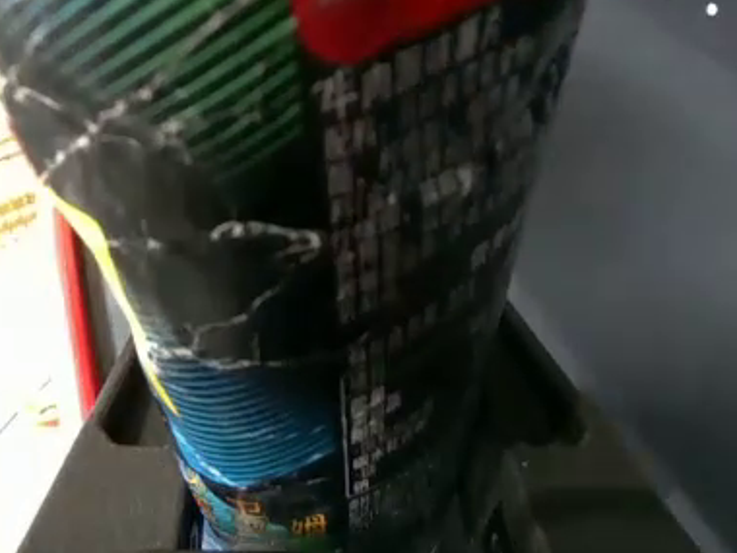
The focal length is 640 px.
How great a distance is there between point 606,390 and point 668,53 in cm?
19.4

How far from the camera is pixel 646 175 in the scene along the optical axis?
29.3cm

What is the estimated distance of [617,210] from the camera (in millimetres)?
280

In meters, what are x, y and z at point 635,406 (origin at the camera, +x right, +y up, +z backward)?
(0.086, -0.043, -0.222)

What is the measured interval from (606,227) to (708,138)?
7.4 centimetres

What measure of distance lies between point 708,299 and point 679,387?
0.140 ft

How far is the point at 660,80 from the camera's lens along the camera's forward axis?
0.329 meters

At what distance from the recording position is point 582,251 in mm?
267

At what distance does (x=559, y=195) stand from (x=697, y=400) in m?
0.101

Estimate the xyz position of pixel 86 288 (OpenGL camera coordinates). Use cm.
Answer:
(-10.6, -0.4, -22.6)

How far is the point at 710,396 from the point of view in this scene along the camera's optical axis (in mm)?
227

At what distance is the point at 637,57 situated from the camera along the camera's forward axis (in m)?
0.339

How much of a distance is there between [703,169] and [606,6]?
0.388ft

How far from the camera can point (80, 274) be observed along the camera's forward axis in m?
0.228

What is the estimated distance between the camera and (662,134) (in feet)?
1.010

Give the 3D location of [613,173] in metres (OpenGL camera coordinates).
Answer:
(0.106, 0.045, -0.294)

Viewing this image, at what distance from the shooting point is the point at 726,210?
0.277 metres
